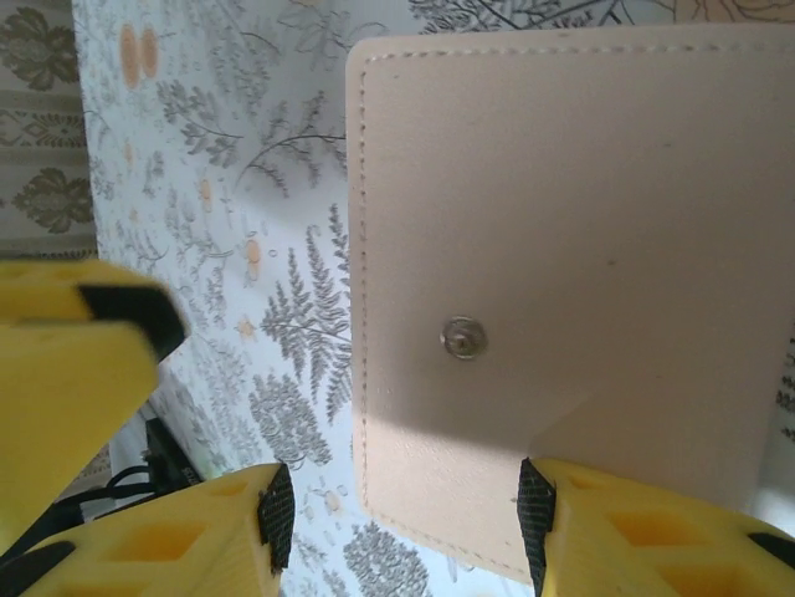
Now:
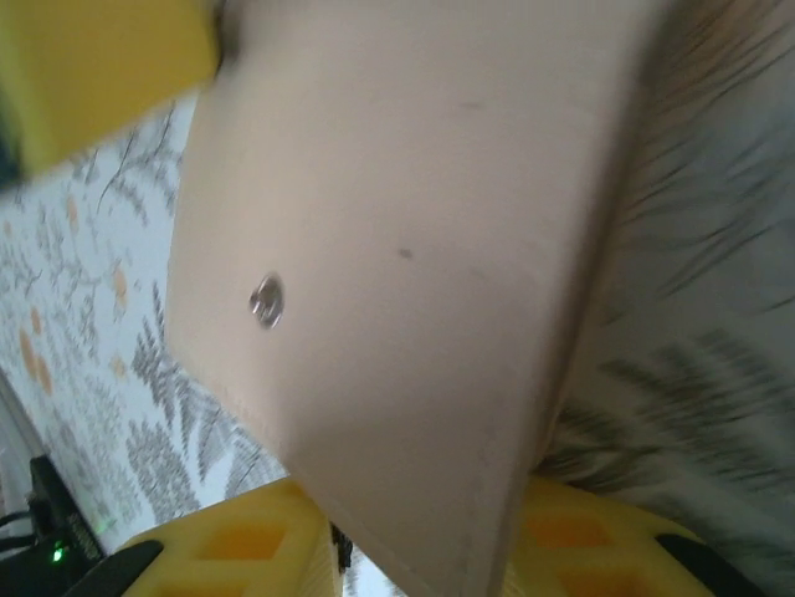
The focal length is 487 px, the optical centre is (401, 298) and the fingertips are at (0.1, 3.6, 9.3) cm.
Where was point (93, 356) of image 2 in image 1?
[219, 321]
